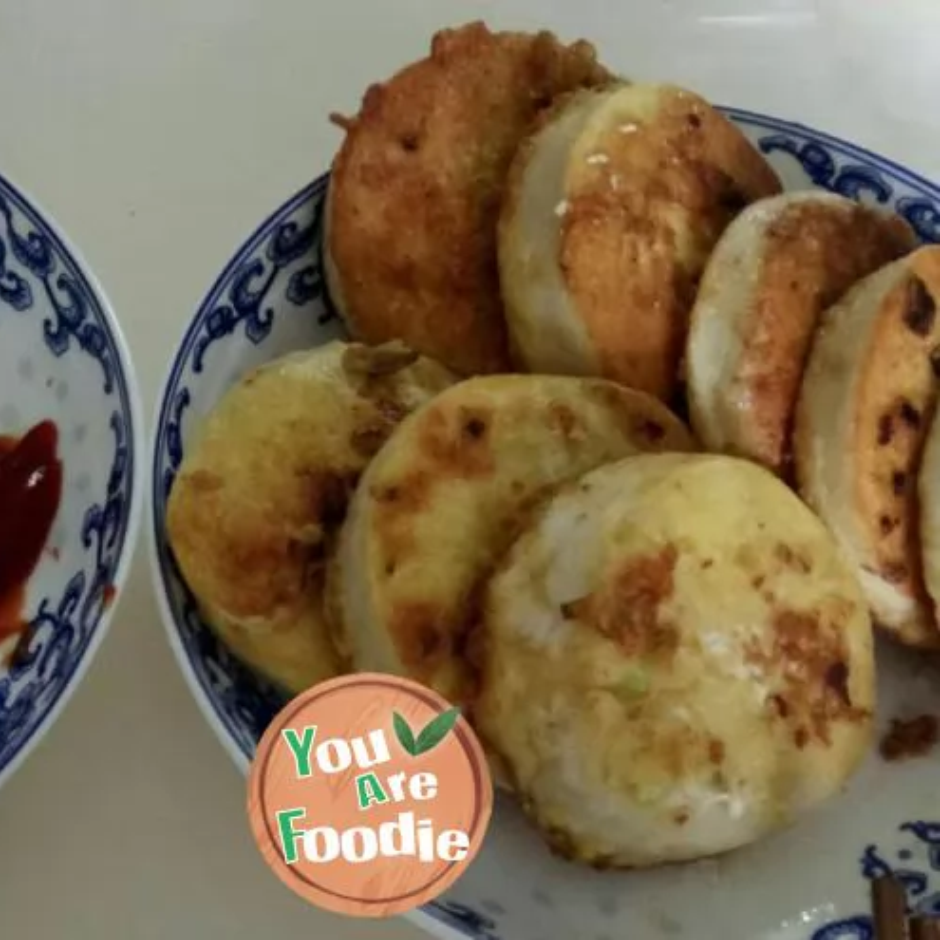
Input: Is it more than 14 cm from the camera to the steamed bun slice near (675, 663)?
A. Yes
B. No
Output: A.
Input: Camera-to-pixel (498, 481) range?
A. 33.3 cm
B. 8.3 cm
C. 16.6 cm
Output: A.
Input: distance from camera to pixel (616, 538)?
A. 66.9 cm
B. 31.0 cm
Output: B.
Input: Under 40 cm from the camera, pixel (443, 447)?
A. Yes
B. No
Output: A.
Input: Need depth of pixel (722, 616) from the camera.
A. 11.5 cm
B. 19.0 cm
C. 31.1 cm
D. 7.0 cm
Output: C.
